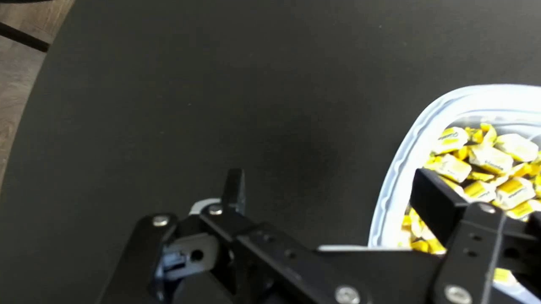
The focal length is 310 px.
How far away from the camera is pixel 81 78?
0.847ft

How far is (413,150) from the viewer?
186 millimetres

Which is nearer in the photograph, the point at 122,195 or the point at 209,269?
the point at 209,269

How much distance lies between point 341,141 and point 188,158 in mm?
124

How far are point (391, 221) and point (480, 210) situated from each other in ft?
0.255

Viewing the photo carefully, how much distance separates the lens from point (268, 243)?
3.54 inches

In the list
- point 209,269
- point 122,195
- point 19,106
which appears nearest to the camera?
point 209,269

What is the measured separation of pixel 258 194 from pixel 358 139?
0.296 ft

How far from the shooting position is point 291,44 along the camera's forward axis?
0.242 m

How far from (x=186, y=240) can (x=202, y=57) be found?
177mm

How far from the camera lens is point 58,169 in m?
0.264

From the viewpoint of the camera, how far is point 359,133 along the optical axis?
0.241 m

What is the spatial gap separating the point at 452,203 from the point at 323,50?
0.512 feet

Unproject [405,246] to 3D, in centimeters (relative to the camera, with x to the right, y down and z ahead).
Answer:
(9.8, 6.9, 22.8)

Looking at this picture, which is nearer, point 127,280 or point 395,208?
point 127,280

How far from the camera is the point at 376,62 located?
23.8cm

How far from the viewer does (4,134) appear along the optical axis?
3.662 ft

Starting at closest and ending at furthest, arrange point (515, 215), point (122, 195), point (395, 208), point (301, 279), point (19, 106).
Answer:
point (301, 279)
point (395, 208)
point (515, 215)
point (122, 195)
point (19, 106)

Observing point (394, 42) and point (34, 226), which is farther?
point (34, 226)

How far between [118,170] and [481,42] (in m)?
0.301

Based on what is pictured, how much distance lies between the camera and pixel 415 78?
0.236 m

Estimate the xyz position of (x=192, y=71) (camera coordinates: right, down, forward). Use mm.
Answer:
(-64, -66, 249)

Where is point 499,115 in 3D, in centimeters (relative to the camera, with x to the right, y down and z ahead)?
(14.7, -2.4, 20.1)
